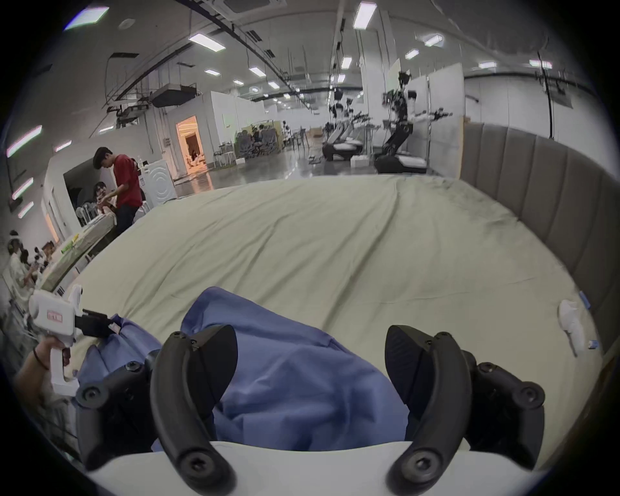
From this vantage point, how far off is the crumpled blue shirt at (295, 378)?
About 6.4in.
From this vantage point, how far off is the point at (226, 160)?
About 219.1in.
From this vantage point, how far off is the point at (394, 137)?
About 75.6in.
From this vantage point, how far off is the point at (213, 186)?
About 140.7in.
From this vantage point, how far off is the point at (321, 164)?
About 140.7in.
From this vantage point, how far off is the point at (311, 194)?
About 25.7in.
